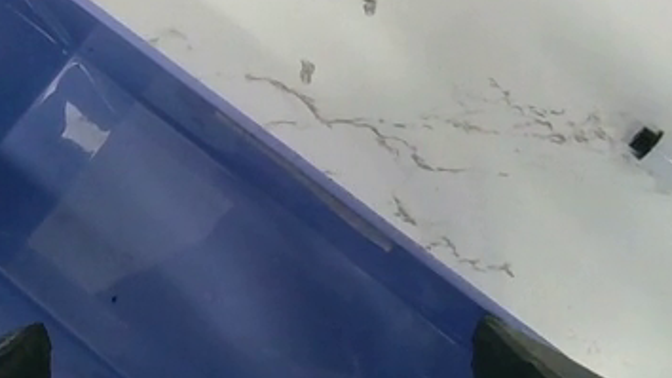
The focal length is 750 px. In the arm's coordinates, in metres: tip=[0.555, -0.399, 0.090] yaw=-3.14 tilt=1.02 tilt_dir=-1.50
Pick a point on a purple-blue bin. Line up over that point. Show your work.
Purple-blue bin: pixel (262, 350)
Going straight down, the gripper lands at: (288, 342)
Offset right in the picture ~ -0.008 m
Offset up in the picture ~ -0.003 m
Picture right, in the arm's axes = (cos(yaw), sin(yaw)) = (cos(-3.14), sin(-3.14)) = (-1.000, -0.002)
Picture up, in the arm's axes = (-sin(yaw), cos(yaw)) = (0.002, -1.000)
Move = offset right * picture right + offset up * picture up = -0.008 * (-1.000, -0.002) + (-0.003) * (0.002, -1.000) = (0.008, 0.003) m
Goal = tip + move = (0.555, -0.399) + (0.008, 0.003) = (0.563, -0.396) m
Distance to move = sqrt(0.008**2 + 0.003**2) = 0.009 m
Already lined up (within 0.02 m)? 0.009 < 0.02, so yes
